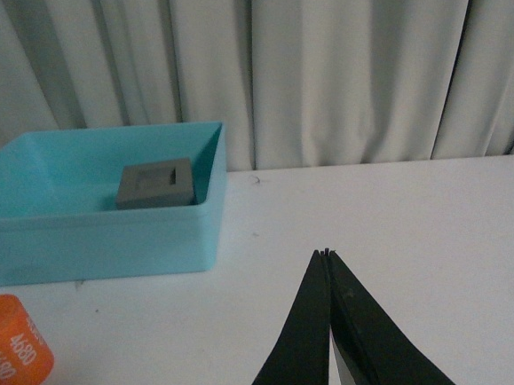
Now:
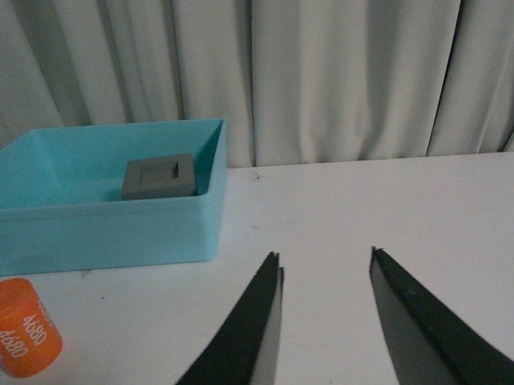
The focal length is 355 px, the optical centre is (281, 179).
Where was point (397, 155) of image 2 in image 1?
[401, 158]
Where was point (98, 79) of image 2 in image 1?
[93, 81]
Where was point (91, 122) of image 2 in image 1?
[86, 124]
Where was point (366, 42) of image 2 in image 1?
[370, 42]
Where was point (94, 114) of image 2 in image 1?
[89, 115]
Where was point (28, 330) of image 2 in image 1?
[16, 350]
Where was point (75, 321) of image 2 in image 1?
[67, 336]
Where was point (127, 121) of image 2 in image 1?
[123, 122]
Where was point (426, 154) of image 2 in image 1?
[431, 157]
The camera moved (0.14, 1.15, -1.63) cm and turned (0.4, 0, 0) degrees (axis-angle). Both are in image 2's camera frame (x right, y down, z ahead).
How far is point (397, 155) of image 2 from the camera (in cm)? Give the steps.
In image 1: (401, 158)
Lens distortion: small
Without the rotation = (401, 158) rotated by (-0.4, 0, 0) degrees = (401, 160)
Parallax in y = 160 - 155 = 5 px, too small to triangulate
Depth: about 65.6 cm
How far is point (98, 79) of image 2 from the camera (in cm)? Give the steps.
In image 1: (93, 81)
Lens distortion: small
Without the rotation = (93, 81) rotated by (-0.4, 0, 0) degrees = (93, 84)
Parallax in x = 93 - 98 = -5 px, too small to triangulate
Depth: about 53.7 cm
